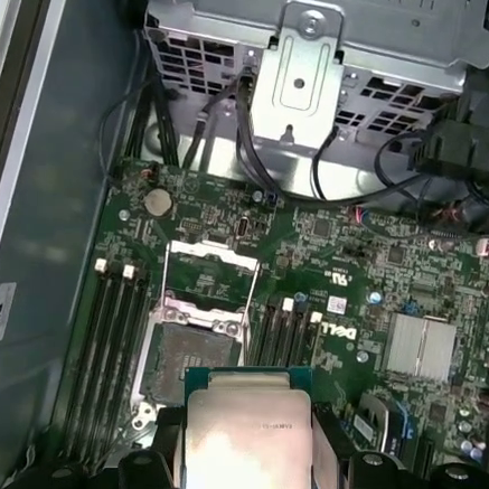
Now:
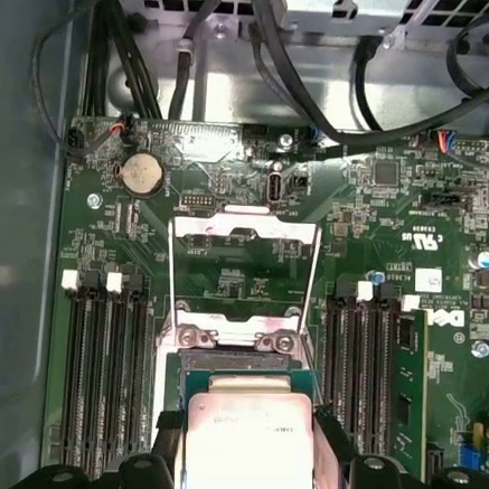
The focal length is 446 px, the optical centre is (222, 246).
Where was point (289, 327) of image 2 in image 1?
[236, 319]
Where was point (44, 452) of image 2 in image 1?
[65, 373]
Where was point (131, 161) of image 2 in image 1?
[152, 193]
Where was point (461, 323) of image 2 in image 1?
[353, 337]
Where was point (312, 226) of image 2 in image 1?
[255, 261]
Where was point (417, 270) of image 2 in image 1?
[331, 297]
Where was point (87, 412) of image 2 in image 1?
[97, 351]
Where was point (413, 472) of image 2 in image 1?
hidden
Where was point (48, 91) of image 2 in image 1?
[106, 141]
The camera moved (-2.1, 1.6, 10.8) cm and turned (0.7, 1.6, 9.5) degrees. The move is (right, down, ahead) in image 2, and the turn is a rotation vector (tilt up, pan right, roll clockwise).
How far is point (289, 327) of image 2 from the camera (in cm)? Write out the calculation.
Match in image 1: (236, 319)
Lens distortion: small
Without the rotation = (236, 319) rotated by (-0.7, -1.6, -9.5) degrees = (236, 322)
Parallax in x = 236 - 289 = -53 px
Pixels from centre = 236 - 222 = 14 px
Depth = (focal length × move right - pixels from centre × move ahead) / parallax = (446 × (-2.1) - 14 × 10.8) / (-53) = (-936.6 - 151.2) / (-53) = -1087.8 / (-53) = 20.5 cm
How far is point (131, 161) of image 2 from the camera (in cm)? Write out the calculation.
Match in image 1: (152, 193)
Lens distortion: small
Without the rotation = (152, 193) rotated by (-0.7, -1.6, -9.5) degrees = (132, 212)
Parallax in y = 212 - 161 = 51 px
Pixels from centre = 212 - 246 = -34 px
Depth = (focal length × move down - pixels from centre × move ahead) / parallax = (446 × 1.6 - (-34) × 10.8) / 51 = (713.6 - (-367.2)) / 51 = 1080.8 / 51 = 21.2 cm
